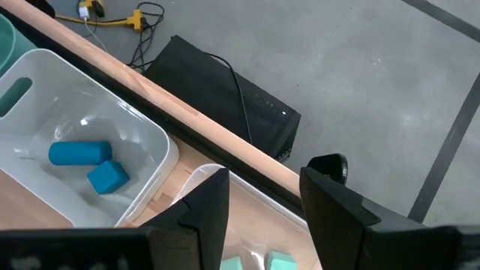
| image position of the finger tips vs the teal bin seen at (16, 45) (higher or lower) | lower |
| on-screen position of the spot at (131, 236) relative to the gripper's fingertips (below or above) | below |
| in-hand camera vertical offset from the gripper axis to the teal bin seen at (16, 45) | up 5.6 cm |
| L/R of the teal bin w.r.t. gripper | left |
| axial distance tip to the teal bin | 19.1 cm |
